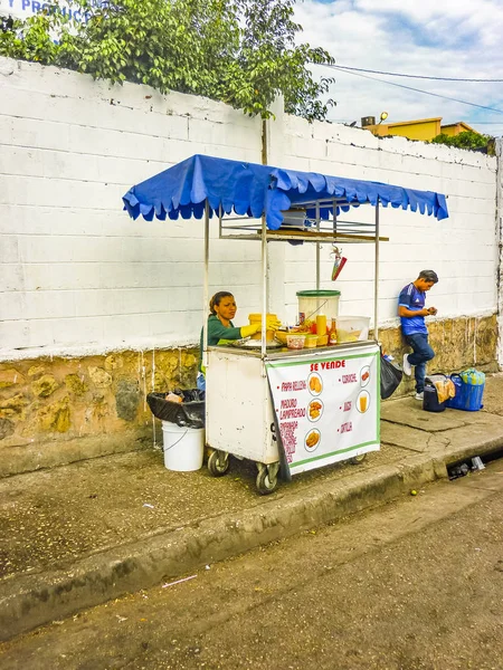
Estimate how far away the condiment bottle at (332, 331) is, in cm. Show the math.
Edge pixels: (333, 318), (332, 345)
True size ~ 22.8 cm
Apparent size = sqrt((333 - 332)**2 + (345 - 318)**2) = 27 px
Focal length ~ 600 px
Depth = focal length * true size / apparent size = 600 * 22.8 / 27 = 506.7 cm
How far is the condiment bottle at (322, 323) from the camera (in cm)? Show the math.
Edge pixels: (321, 314), (321, 335)
True size ~ 17.5 cm
Apparent size = 335 - 314 = 21 px
Depth = focal length * true size / apparent size = 600 * 17.5 / 21 = 500.0 cm
